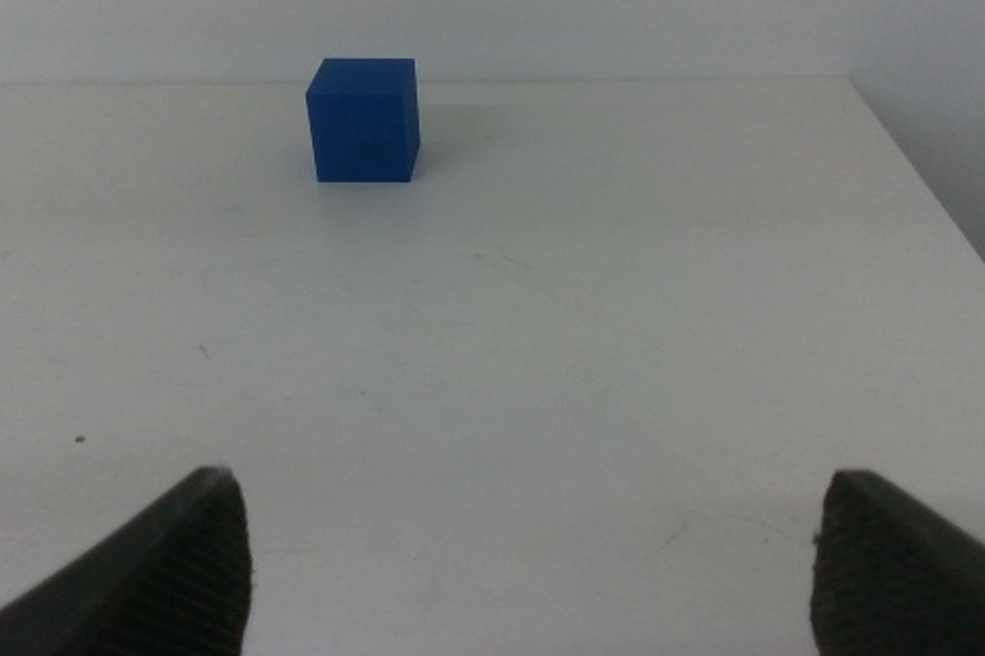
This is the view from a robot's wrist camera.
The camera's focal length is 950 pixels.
> how far sideways is the blue cube at x=361, y=93 from the tool tip
In centimeters, please.
7.2 centimetres left.
> Does the TCP fall short of the blue cube at x=361, y=93 after 80 centimetres along its heading? Return a boolean.
False
